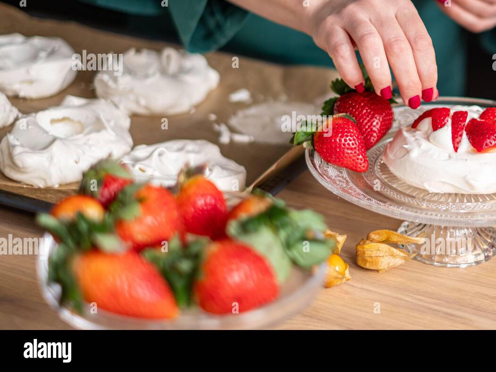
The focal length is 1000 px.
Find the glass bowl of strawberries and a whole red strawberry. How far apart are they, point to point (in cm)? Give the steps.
Glass bowl of strawberries: at (177, 256), depth ~ 55.4 cm
Whole red strawberry: at (124, 284), depth ~ 54.2 cm
Difference in the image plane ~ 3.1 cm
Depth difference = 55.4 - 54.2 = 1.2 cm
Total distance = sqrt(difference in the image plane**2 + depth difference**2) = sqrt(3.1**2 + 1.2**2) = 3.3 cm
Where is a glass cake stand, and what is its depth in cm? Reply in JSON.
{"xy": [472, 213], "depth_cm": 69.5}
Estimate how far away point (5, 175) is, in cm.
81.8
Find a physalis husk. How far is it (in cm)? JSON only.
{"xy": [382, 250], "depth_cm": 72.1}
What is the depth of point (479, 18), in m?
0.995
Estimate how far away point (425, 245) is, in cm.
74.8
